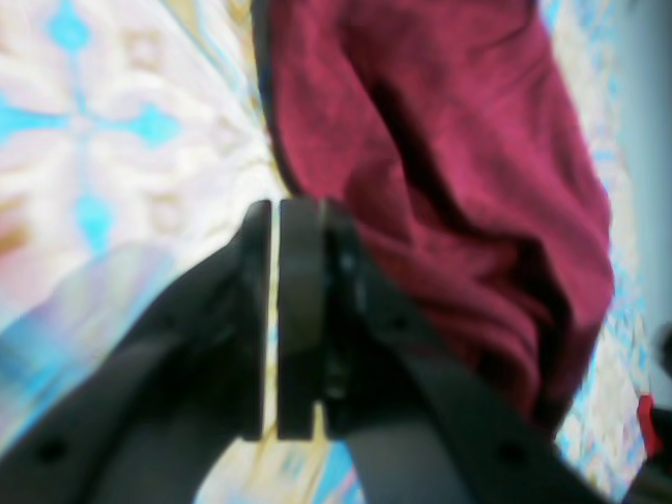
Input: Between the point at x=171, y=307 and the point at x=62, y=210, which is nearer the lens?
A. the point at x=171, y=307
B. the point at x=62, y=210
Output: A
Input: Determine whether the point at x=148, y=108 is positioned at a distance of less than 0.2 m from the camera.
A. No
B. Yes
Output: B
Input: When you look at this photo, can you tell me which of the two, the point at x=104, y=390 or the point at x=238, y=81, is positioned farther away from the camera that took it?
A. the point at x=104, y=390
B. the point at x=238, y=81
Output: B
